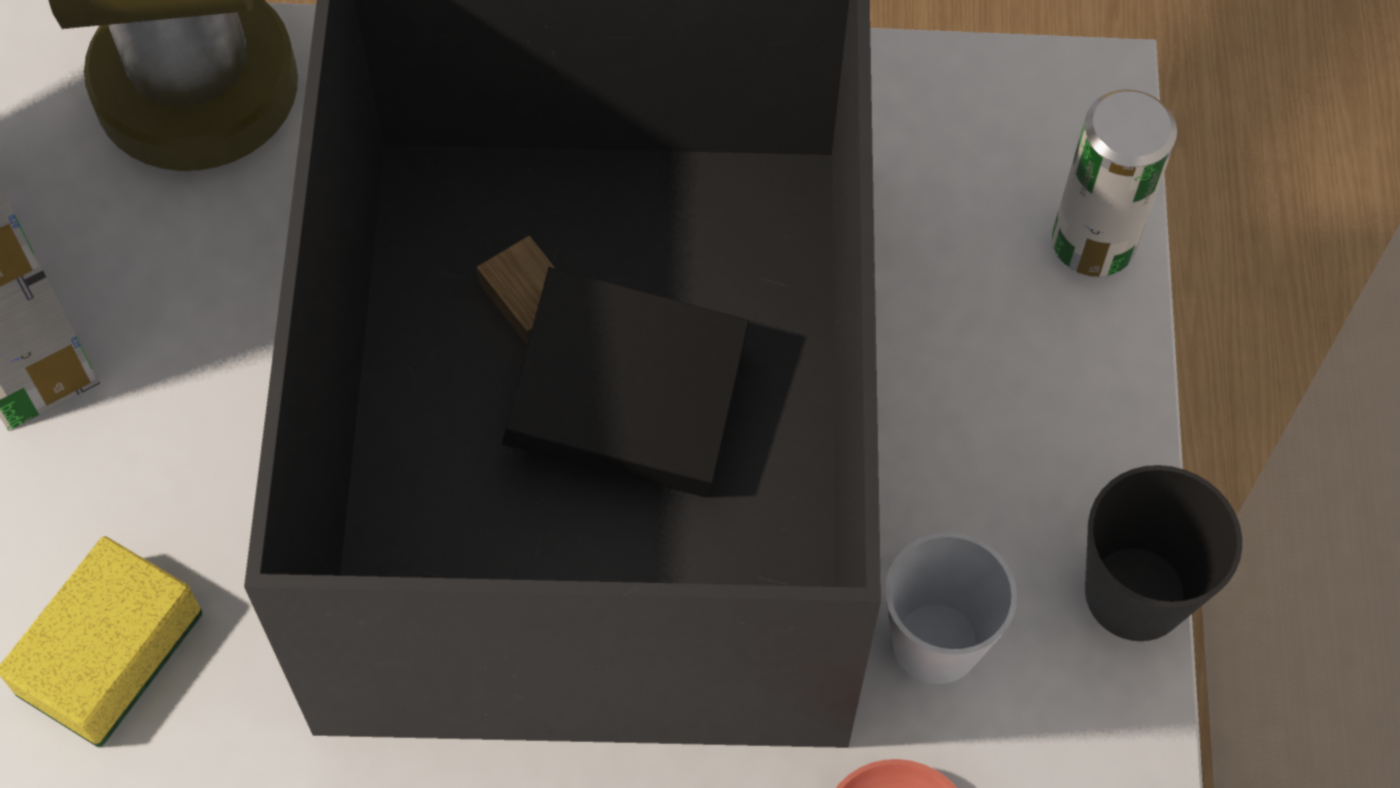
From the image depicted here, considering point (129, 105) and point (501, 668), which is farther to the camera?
point (129, 105)

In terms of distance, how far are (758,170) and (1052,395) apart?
0.237 m

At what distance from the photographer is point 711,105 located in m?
1.359

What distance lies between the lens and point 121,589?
4.018 ft

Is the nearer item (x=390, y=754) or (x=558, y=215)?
(x=390, y=754)

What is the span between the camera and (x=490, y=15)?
128.3 cm

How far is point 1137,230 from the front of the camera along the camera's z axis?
132.7 centimetres

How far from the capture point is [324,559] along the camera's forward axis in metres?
1.215

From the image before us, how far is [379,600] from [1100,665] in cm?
43.8

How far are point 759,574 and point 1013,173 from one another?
324mm

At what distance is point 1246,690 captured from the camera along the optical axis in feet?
6.808

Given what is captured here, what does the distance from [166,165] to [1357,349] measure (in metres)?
0.946

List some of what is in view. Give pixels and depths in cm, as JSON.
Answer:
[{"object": "cup", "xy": [1157, 550], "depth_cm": 127.7}, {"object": "can", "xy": [1113, 182], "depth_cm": 127.1}]

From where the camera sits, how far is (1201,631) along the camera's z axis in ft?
7.438

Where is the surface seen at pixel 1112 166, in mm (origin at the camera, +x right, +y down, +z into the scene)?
(236, -130, 1258)

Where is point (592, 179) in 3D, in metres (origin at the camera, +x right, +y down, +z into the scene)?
(-0.068, -0.136, 1.396)

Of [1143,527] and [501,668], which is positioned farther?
[1143,527]

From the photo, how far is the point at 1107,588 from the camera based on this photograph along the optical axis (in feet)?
3.933
